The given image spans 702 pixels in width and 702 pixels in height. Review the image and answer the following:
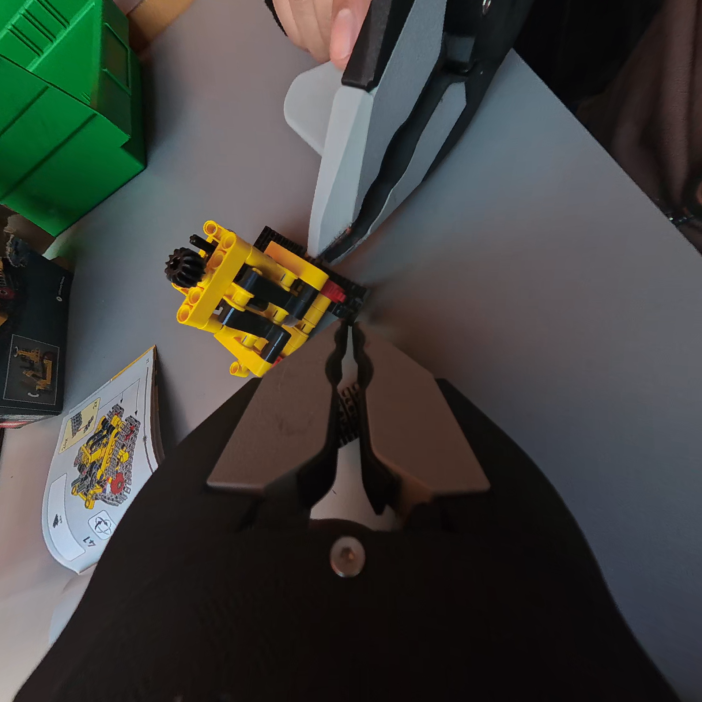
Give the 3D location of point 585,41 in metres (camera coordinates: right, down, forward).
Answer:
(0.235, -0.310, 0.295)

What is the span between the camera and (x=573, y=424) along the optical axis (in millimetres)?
115

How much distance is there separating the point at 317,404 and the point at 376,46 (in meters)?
0.115

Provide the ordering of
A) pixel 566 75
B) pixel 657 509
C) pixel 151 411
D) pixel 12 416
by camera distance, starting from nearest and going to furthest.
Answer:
pixel 657 509, pixel 151 411, pixel 12 416, pixel 566 75

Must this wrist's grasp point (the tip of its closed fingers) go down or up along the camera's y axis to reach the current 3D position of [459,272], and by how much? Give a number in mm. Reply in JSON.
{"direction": "up", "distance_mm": 24}

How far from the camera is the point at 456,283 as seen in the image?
14.6 cm

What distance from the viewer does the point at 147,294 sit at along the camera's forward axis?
238mm

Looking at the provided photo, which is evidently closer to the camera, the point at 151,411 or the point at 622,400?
the point at 622,400

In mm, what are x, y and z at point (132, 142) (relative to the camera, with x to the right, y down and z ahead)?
(-206, -197, 278)

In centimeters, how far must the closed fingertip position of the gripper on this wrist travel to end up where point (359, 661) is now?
12.6

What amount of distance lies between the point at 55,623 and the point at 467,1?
0.363m

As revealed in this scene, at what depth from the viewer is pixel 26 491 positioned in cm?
23.4

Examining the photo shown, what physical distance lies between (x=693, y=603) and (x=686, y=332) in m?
0.089

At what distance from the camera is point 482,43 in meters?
0.126

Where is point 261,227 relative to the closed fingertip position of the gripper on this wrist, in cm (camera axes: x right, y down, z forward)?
(-6.3, -7.2, 5.5)

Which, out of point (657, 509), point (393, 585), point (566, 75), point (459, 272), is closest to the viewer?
point (393, 585)

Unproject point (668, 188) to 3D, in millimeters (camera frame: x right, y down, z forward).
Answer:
(172, -88, 160)

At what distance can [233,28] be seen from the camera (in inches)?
11.24

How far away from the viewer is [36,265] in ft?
0.845

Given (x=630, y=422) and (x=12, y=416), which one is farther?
(x=12, y=416)

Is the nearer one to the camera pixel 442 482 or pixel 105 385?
pixel 442 482

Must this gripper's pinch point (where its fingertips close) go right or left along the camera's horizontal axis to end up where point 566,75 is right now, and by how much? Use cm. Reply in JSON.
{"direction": "right", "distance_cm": 23.0}

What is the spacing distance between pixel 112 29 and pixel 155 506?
45.1 centimetres

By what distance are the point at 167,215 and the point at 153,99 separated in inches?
6.73

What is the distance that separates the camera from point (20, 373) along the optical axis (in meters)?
0.223

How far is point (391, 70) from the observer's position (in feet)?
0.333

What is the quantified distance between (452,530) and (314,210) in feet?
0.415
